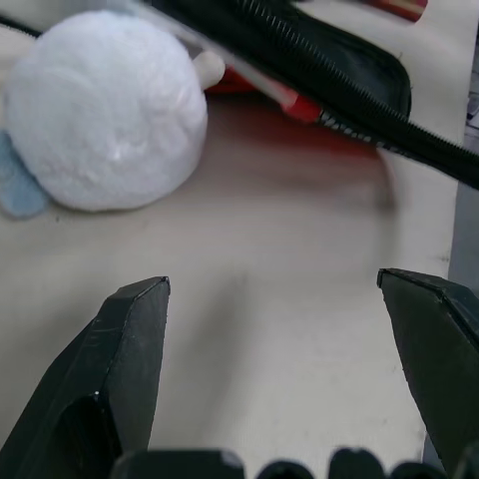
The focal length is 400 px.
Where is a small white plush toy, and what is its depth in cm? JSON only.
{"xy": [105, 111], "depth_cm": 13.8}
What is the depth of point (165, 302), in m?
0.111
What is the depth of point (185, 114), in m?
0.157
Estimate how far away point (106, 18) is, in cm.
13.6
